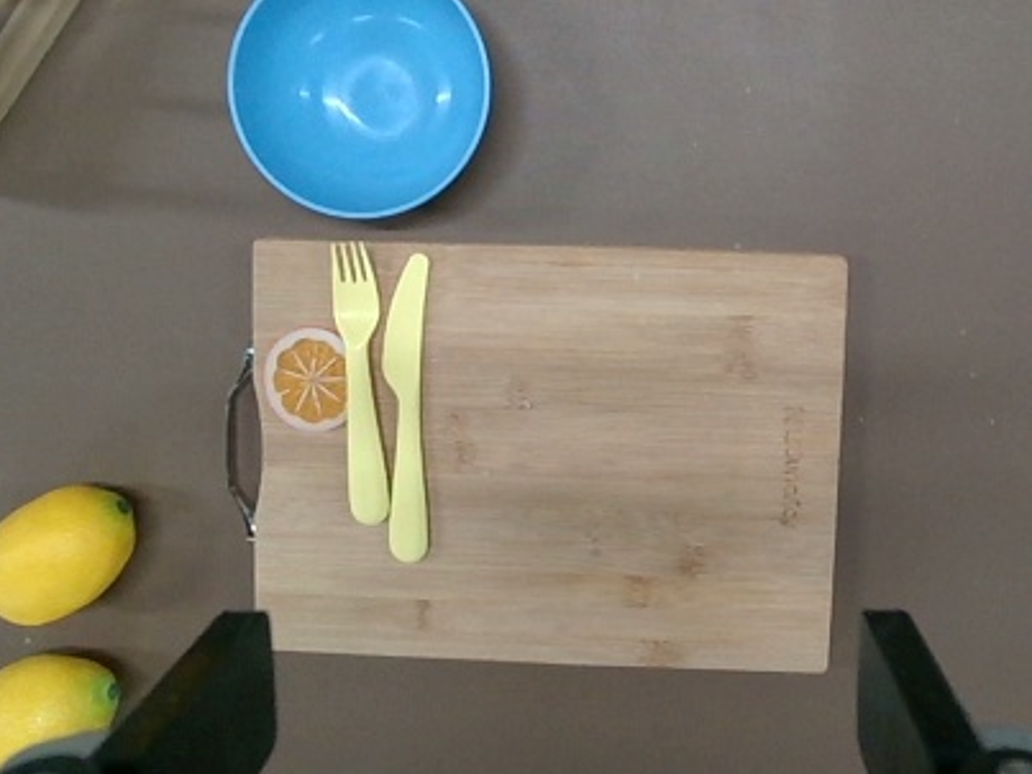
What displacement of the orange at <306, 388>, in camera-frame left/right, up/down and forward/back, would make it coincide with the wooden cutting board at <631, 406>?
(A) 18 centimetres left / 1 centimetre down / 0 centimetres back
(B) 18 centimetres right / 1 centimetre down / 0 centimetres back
B
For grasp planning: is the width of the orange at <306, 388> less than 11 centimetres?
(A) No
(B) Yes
B
